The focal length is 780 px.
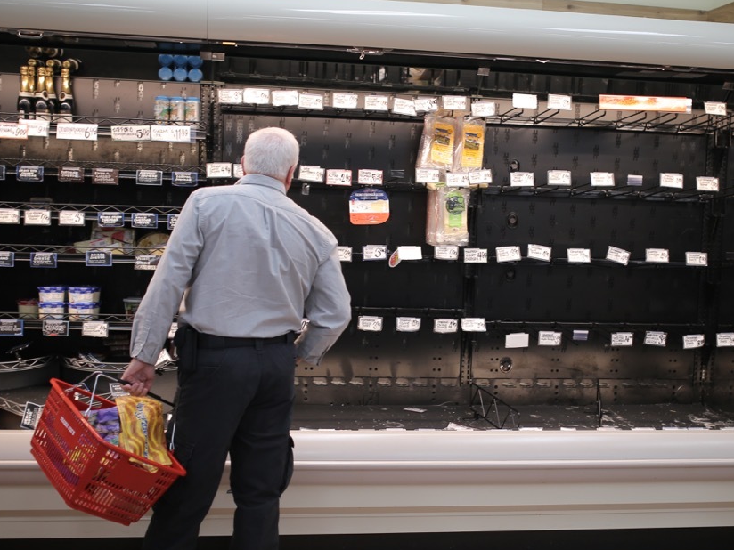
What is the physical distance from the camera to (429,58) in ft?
13.1

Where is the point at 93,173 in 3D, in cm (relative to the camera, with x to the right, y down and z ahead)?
(-136, -50, 394)

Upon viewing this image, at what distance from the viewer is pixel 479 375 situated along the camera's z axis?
4419mm

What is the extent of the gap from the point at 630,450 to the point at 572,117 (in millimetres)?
1978

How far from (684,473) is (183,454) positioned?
216cm

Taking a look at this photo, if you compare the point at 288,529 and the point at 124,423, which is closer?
the point at 124,423

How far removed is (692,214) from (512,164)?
111cm

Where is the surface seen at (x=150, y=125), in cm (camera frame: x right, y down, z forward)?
(-105, -72, 382)

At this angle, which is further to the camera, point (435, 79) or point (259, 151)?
point (435, 79)

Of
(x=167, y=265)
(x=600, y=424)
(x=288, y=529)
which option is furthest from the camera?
(x=600, y=424)

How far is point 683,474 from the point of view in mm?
3383

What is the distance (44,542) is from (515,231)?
2813 mm

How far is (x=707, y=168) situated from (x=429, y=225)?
170 cm

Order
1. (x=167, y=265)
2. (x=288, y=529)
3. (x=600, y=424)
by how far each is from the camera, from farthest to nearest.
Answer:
1. (x=600, y=424)
2. (x=288, y=529)
3. (x=167, y=265)

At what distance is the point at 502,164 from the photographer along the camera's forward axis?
4401 millimetres

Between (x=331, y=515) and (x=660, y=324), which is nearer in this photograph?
(x=331, y=515)

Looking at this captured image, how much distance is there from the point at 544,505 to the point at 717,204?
85.8 inches

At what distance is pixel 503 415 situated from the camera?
4104mm

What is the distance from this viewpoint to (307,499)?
3.26m

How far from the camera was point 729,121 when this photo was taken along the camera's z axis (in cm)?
444

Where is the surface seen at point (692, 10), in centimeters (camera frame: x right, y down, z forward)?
(195, -159, 464)

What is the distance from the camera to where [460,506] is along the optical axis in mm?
3335

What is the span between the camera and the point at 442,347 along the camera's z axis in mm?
4418
